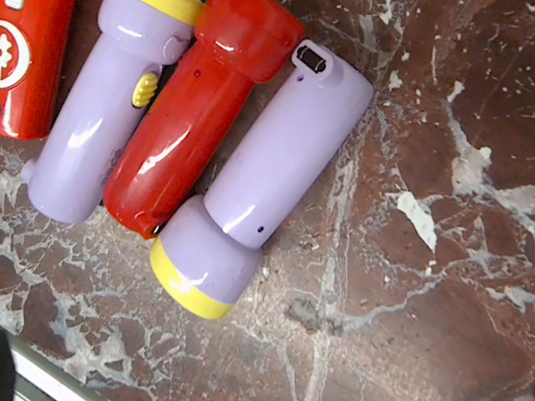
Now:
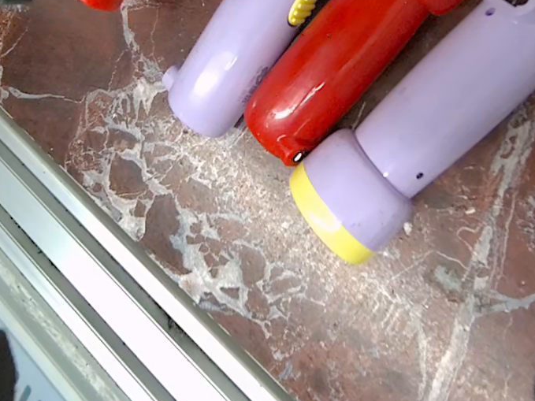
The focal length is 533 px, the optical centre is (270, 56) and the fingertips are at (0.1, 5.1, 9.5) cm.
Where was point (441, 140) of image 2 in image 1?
[275, 195]
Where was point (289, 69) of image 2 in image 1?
[139, 149]
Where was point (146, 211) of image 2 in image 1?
[23, 303]
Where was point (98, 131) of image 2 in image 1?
out of view
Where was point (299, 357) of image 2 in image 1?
out of view
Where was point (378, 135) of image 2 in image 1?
[221, 200]
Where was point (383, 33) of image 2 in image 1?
[215, 107]
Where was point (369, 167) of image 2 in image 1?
[215, 230]
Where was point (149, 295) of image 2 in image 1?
[35, 385]
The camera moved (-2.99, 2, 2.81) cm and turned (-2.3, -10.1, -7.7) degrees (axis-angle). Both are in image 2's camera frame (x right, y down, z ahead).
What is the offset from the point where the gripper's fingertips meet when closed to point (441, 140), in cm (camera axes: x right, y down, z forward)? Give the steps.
Match in image 1: (275, 195)
Lens distortion: small
Without the rotation = (275, 195) rotated by (2.3, 10.1, 7.7) degrees = (352, 180)
Shift in x = 352 - 441 = -89 px
Pixels from centre = 352 - 270 = 82 px
Depth = (focal length * move right - pixels from centre * move ahead) / shift = (533 * (-2.99) - 82 * 2.81) / (-89) = (-1593.67 - 230.42) / (-89) = -1824.09 / (-89) = 20.5 cm
Right of the camera: about 6.6 cm
Down from the camera: about 3.0 cm
Offset = (right, down, depth) - fingertips = (6.6, 3.0, 20.5) - (0.1, 5.1, 9.5) = (6.5, -2.1, 11.0) cm
Would closing now pinch that exact spot? no
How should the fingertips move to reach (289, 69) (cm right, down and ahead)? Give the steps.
Match in image 1: (139, 149)
Lens distortion: small
Without the rotation = (139, 149) rotated by (2.3, 10.1, 7.7) degrees = (226, 113)
Shift in x = 226 - 289 = -63 px
Pixels from centre = 226 - 270 = -44 px
Depth = (focal length * move right - pixels from centre * move ahead) / shift = (533 * (-2.99) - (-44) * 2.81) / (-63) = (-1593.67 - (-123.64)) / (-63) = -1470.03 / (-63) = 23.3 cm
Right of the camera = (x - centre x) * depth / focal length = (289 - 270) * 23.3 / 533 = 0.8 cm
Down from the camera = (y - centre y) * depth / focal length = (69 - 56) * 23.3 / 533 = 0.6 cm
Offset = (right, down, depth) - fingertips = (0.8, 0.6, 23.3) - (0.1, 5.1, 9.5) = (0.7, -4.5, 13.8) cm
Would closing now pinch that exact spot? no
